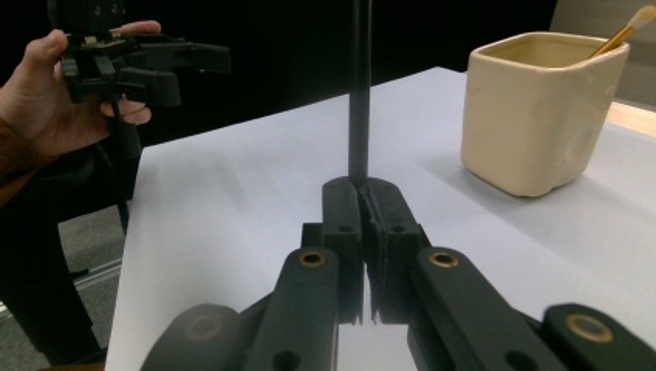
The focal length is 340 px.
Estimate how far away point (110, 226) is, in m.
1.493
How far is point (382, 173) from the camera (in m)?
0.338
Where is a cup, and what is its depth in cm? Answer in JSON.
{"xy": [540, 88], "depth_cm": 22.0}
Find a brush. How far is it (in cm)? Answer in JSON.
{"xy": [621, 36], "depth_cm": 22.8}
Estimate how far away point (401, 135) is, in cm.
39.9
